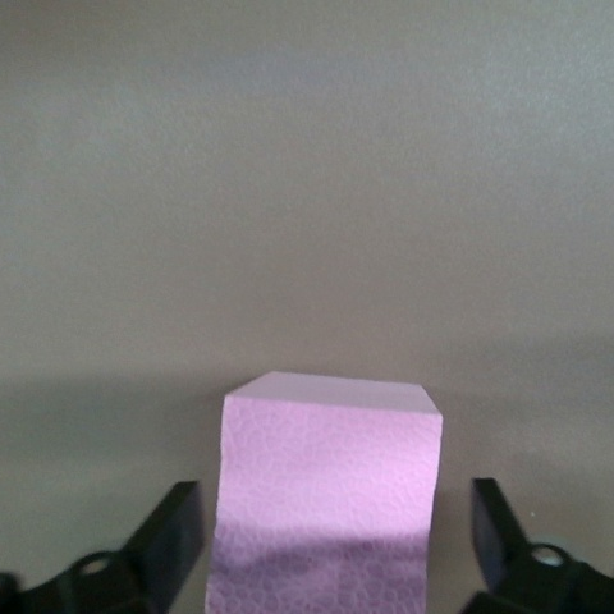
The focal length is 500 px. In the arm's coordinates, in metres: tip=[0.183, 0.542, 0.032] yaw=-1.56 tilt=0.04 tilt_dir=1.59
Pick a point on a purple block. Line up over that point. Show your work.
Purple block: at (330, 459)
Spot straight below the gripper: (338, 489)
Offset right in the picture ≈ 0.001 m
Offset up in the picture ≈ 0.021 m
Picture right, in the arm's axes = (cos(yaw), sin(yaw)) = (cos(-1.56), sin(-1.56)) = (0.011, -1.000)
Picture up, in the arm's axes = (-sin(yaw), cos(yaw)) = (1.000, 0.011)
Move = offset right · picture right + offset up · picture up = 0.001 · (0.011, -1.000) + 0.021 · (1.000, 0.011) = (0.021, -0.001) m
New position = tip + move = (0.183, 0.542) + (0.021, -0.001) = (0.204, 0.541) m
Length of the move = √(0.021² + (-0.001)²) = 0.021 m
Lined up already (within 0.02 m)? 0.021 ≥ 0.02, so no
